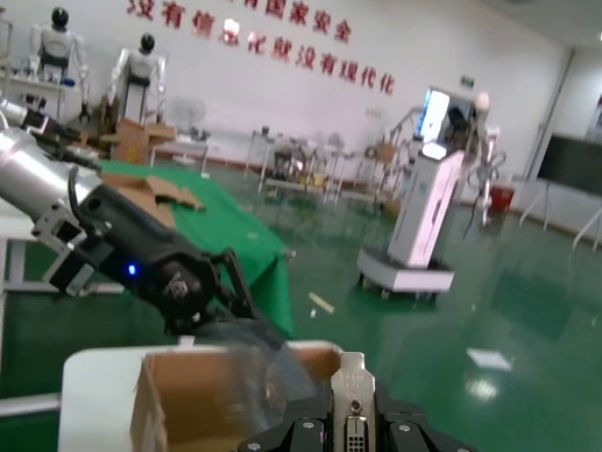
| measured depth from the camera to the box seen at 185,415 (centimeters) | 71.4 |
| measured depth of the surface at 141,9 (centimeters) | 570.0 |
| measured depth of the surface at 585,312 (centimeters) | 438.3 |
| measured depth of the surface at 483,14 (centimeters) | 727.7 |
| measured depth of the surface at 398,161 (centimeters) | 654.2 |
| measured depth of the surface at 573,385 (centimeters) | 283.1 |
